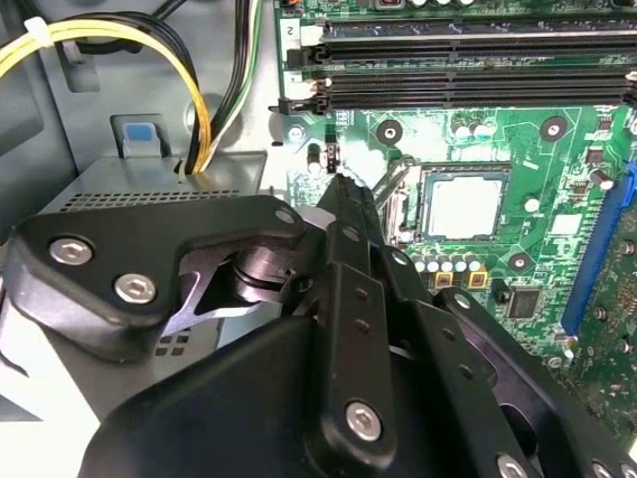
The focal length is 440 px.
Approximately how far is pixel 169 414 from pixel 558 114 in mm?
207

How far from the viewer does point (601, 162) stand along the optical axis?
0.212 meters

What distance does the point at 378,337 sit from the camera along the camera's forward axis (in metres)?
0.084

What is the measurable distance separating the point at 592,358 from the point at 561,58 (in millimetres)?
157

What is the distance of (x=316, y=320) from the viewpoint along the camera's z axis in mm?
90

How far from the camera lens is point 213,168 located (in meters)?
0.210

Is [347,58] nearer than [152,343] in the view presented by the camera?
No

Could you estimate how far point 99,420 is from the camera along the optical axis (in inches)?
2.43

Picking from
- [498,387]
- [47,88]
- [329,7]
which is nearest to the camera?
[498,387]

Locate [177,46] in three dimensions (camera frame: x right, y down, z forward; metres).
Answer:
(-0.049, -0.066, 0.151)

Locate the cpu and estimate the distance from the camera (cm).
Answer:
(465, 204), 21.9 cm

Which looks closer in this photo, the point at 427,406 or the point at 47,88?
the point at 427,406

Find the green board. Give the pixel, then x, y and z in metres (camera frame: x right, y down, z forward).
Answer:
[541,134], at (0.104, -0.048, 0.205)

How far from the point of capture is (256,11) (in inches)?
6.87

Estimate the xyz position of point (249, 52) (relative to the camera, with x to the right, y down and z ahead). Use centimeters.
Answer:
(-2.9, -7.8, 18.3)

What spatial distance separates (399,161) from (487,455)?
16.1cm

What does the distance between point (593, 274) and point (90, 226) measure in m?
0.245

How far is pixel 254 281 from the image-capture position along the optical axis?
11.4cm

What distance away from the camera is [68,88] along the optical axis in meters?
0.207
